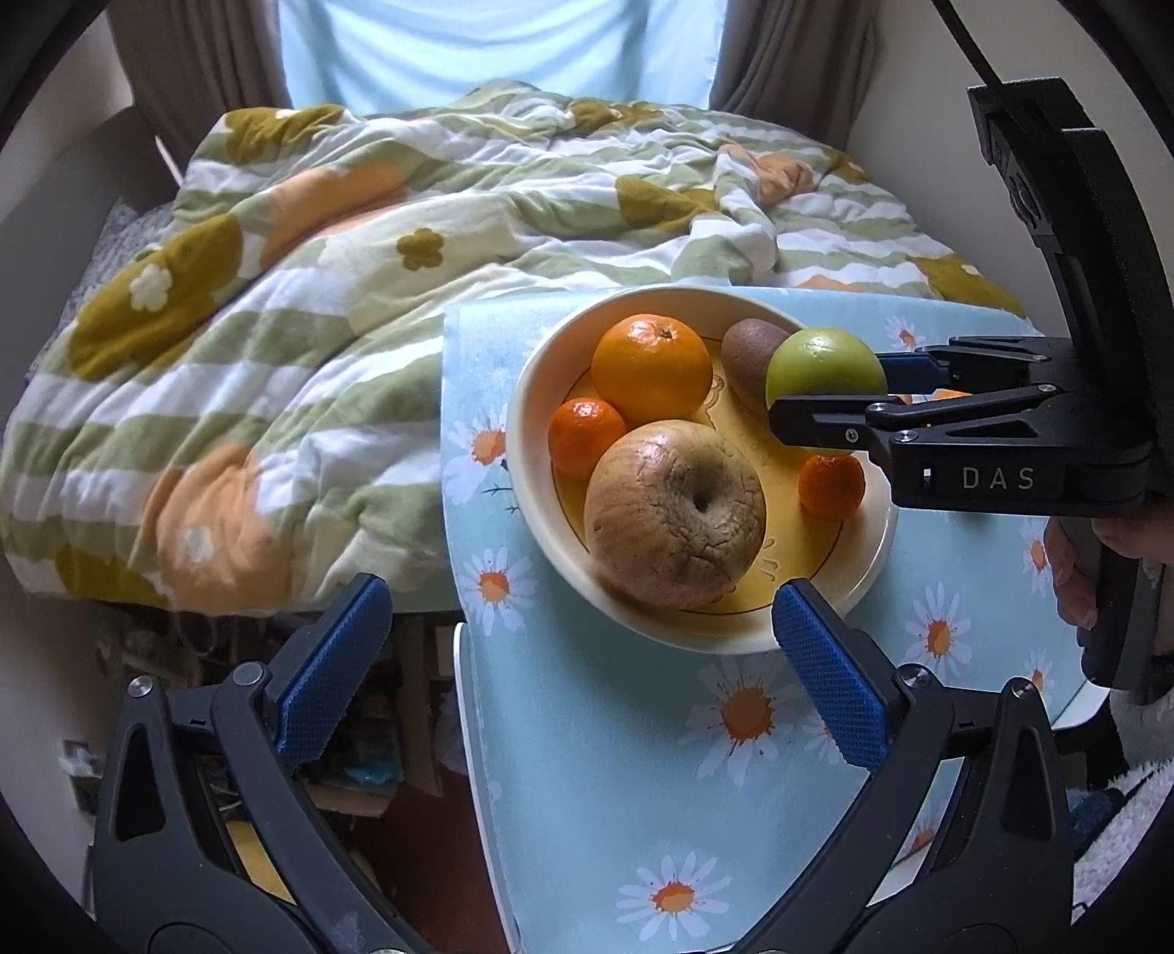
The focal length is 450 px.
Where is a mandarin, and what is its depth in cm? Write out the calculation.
Pixel: (650, 362)
Edge pixels: (592, 377), (710, 358)
Apparent size = √((710 − 592)² + (377 − 358)²) = 120 px
Real size ≈ 5.8 cm
Distance = focal length × real size / apparent size = 450 × 5.8 / 120 = 21.8 cm
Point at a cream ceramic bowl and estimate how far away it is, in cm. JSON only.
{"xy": [560, 362], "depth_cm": 22.8}
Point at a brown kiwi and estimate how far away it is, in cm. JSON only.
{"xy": [748, 346], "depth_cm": 22.7}
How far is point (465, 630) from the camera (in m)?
0.17
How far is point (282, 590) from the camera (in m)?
0.40
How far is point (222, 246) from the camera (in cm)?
44.9
